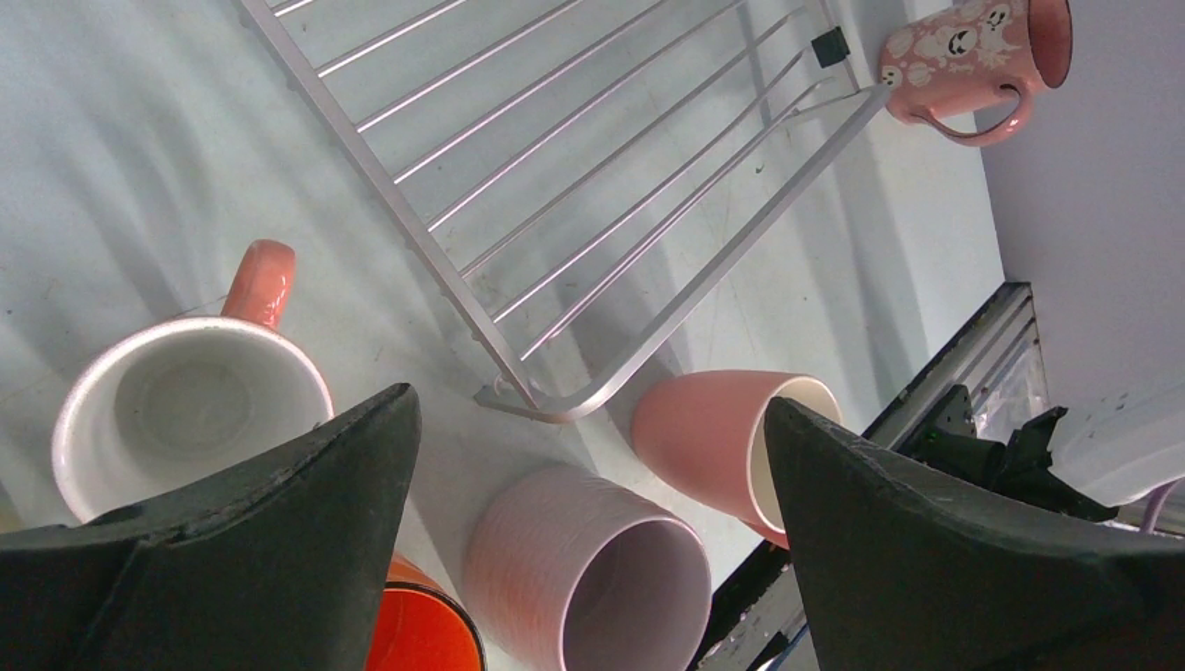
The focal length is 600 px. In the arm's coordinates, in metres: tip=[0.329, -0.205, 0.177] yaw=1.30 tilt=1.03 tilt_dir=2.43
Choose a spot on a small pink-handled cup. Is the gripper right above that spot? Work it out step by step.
Small pink-handled cup: pixel (203, 392)
Where the gripper would land: (389, 377)
Offset right in the image: about -0.076 m
Offset up in the image: about -0.002 m
Image right, in the arm's axes = (cos(yaw), sin(yaw)) = (cos(1.30), sin(1.30)) = (0.267, 0.964)
Image up, in the arm's axes = (-sin(yaw), cos(yaw)) = (-0.964, 0.267)
Move = offset right * image right + offset up * image up = -0.076 * (0.267, 0.964) + (-0.002) * (-0.964, 0.267) = (-0.018, -0.074) m
Target = tip + move = (0.329, -0.205) + (-0.018, -0.074) = (0.311, -0.279) m
Distance to move = sqrt((-0.018)^2 + (-0.074)^2) = 0.076 m
Lined up (within 0.02 m)? 0.076 >= 0.02, so no
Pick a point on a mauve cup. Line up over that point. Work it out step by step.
Mauve cup: pixel (628, 594)
Where the gripper would land: (389, 377)
Offset right in the image: about 0.124 m
Offset up in the image: about -0.126 m
Image right, in the arm's axes = (cos(yaw), sin(yaw)) = (cos(1.30), sin(1.30)) = (0.267, 0.964)
Image up, in the arm's axes = (-sin(yaw), cos(yaw)) = (-0.964, 0.267)
Move = offset right * image right + offset up * image up = 0.124 * (0.267, 0.964) + (-0.126) * (-0.964, 0.267) = (0.155, 0.086) m
Target = tip + move = (0.329, -0.205) + (0.155, 0.086) = (0.484, -0.119) m
Distance to move = sqrt(0.155^2 + 0.086^2) = 0.177 m
Already lined up (within 0.02 m)? 0.177 >= 0.02, so no
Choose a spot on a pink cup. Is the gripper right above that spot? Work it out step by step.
Pink cup: pixel (698, 434)
Where the gripper would land: (389, 377)
Offset right in the image: about 0.142 m
Offset up in the image: about -0.033 m
Image right, in the arm's axes = (cos(yaw), sin(yaw)) = (cos(1.30), sin(1.30)) = (0.267, 0.964)
Image up, in the arm's axes = (-sin(yaw), cos(yaw)) = (-0.964, 0.267)
Move = offset right * image right + offset up * image up = 0.142 * (0.267, 0.964) + (-0.033) * (-0.964, 0.267) = (0.070, 0.128) m
Target = tip + move = (0.329, -0.205) + (0.070, 0.128) = (0.399, -0.077) m
Distance to move = sqrt(0.070^2 + 0.128^2) = 0.146 m
Lined up (within 0.02 m)? 0.146 >= 0.02, so no
